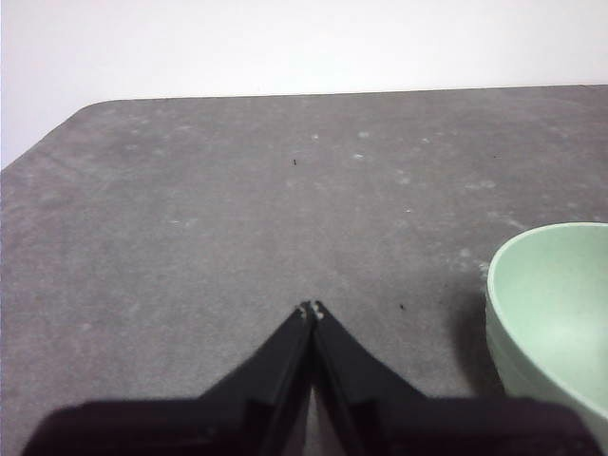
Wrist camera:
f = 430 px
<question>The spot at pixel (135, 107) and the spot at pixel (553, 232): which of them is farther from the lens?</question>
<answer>spot at pixel (135, 107)</answer>
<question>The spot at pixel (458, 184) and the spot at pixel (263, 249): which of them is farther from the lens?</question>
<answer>spot at pixel (458, 184)</answer>
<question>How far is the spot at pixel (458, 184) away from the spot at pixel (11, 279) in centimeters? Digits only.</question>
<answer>42.1</answer>
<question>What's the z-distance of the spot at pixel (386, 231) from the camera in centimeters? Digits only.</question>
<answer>39.0</answer>
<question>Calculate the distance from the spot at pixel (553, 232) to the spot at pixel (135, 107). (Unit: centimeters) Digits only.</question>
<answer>67.5</answer>
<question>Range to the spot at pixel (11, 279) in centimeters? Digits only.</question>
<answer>34.1</answer>
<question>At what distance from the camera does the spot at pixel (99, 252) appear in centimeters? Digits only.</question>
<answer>37.0</answer>
